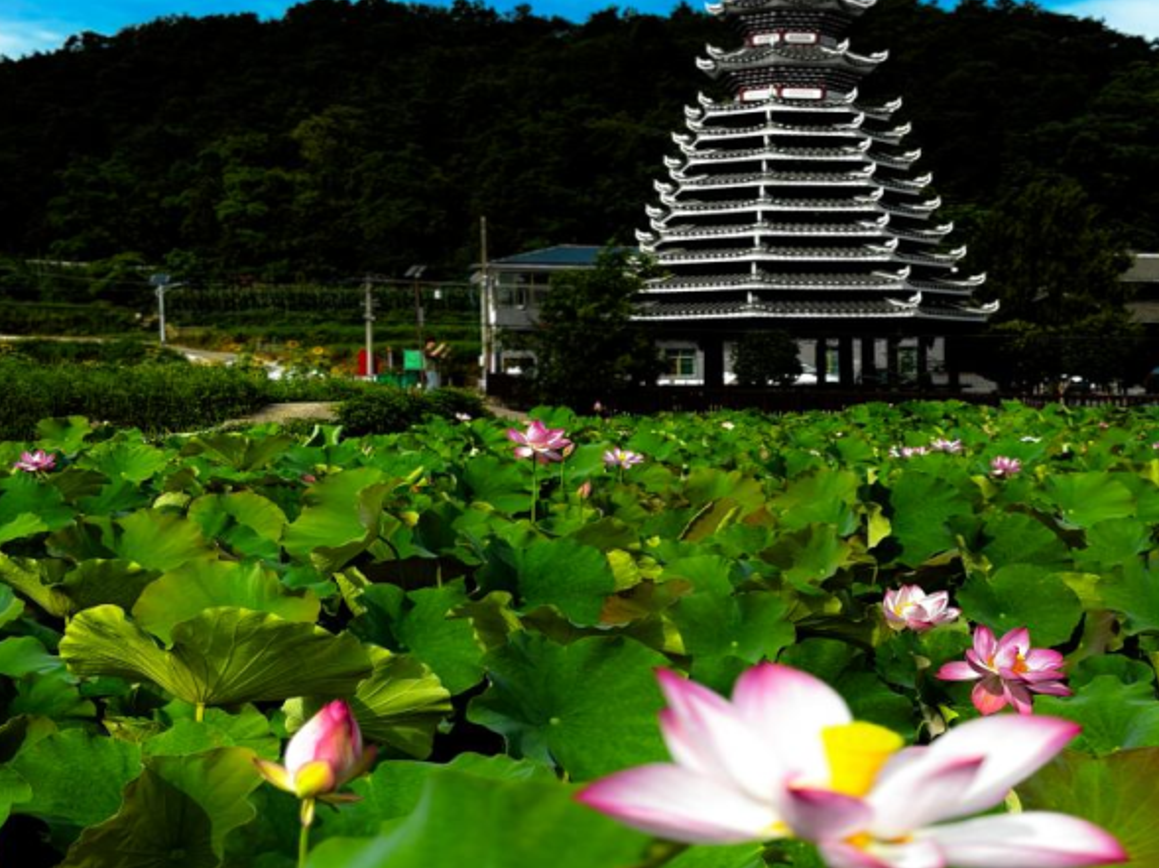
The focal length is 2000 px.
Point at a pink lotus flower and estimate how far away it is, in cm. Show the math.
Location: (849, 786)
Edge pixels: (589, 786), (1120, 849)
Size in pixels = sqrt((1120 - 589)**2 + (849 - 786)**2) = 535 px
True size ~ 25.4 cm
Depth = focal length * true size / size in pixels = 2000 * 25.4 / 535 = 95.0 cm
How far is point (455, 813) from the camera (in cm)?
102.4
